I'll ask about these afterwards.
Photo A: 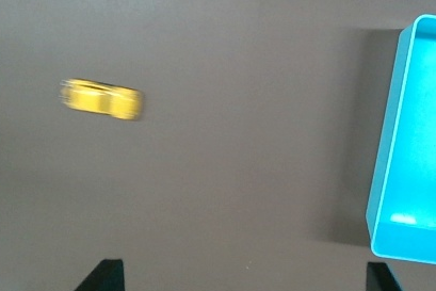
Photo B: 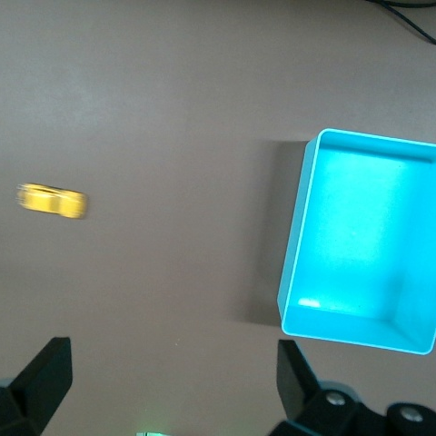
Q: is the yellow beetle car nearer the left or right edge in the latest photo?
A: left
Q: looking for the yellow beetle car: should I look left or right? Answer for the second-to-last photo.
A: left
